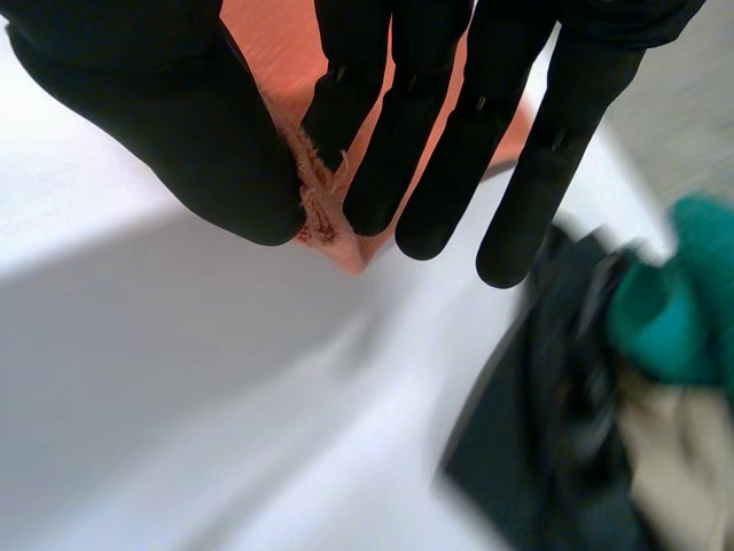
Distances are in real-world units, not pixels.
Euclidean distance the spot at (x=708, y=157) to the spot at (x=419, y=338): 470 mm
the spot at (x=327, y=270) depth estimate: 216 mm
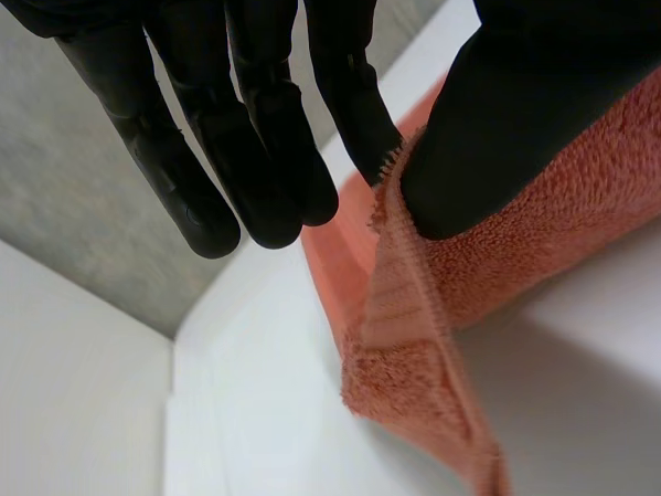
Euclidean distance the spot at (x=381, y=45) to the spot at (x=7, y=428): 562 mm
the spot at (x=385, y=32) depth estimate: 551 mm
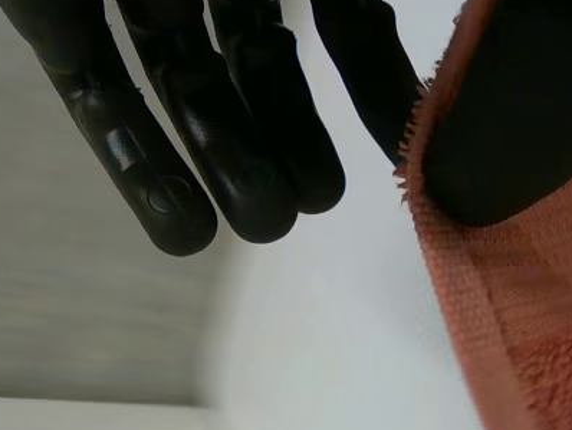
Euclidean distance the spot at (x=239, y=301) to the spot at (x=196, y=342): 110 mm
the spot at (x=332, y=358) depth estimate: 424 mm
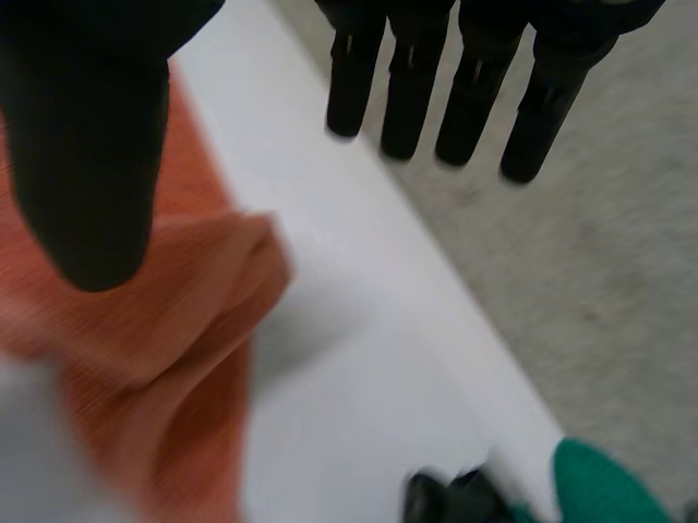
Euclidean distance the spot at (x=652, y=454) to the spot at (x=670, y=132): 360 mm
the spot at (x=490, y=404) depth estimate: 409 mm
